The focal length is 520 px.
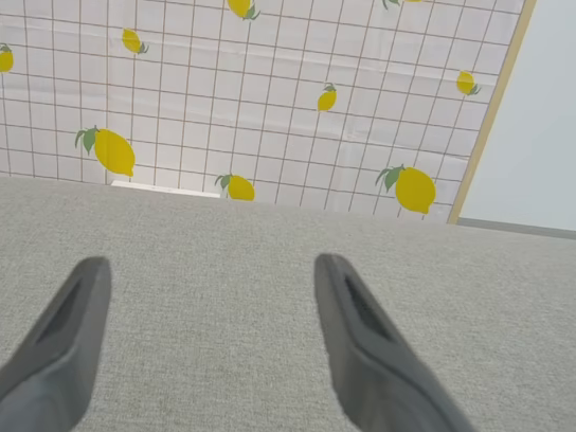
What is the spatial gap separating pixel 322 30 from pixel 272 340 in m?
0.718

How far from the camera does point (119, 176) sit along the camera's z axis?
0.977 m

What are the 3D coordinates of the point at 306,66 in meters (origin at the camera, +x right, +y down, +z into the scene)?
(0.030, -0.264, 0.931)

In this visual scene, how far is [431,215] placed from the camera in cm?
107.5

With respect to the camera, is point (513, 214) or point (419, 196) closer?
point (419, 196)

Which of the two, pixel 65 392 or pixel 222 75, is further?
pixel 222 75

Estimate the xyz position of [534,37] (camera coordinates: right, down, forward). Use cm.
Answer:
(47.3, -34.9, 110.8)

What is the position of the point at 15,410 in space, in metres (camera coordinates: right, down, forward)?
(-0.038, 0.027, 0.066)

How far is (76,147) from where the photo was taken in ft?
3.134

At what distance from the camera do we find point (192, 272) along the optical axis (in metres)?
0.357

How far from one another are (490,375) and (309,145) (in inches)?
28.32

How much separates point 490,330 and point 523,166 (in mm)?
979

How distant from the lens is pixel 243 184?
101.9cm

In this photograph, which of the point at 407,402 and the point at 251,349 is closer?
the point at 407,402

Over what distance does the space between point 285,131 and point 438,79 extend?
0.907 feet

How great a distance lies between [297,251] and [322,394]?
15.2 cm

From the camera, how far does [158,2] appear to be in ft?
2.811

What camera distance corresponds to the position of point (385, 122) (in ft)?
3.249

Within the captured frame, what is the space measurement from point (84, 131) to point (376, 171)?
565 millimetres

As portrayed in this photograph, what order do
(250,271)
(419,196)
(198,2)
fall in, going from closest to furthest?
(250,271) < (198,2) < (419,196)

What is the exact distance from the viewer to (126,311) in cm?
30.6

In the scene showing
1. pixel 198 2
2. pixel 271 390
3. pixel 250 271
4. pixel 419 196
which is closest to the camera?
pixel 271 390

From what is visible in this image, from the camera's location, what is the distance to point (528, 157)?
1.232m
